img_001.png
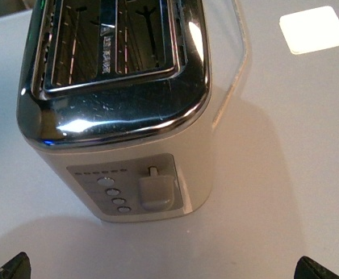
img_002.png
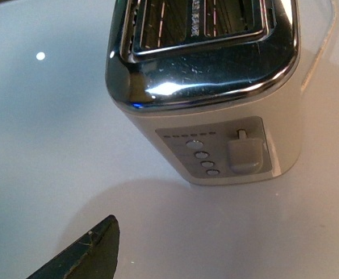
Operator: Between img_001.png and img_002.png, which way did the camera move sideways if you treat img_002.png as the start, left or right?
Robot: right
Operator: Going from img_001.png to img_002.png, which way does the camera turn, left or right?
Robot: left
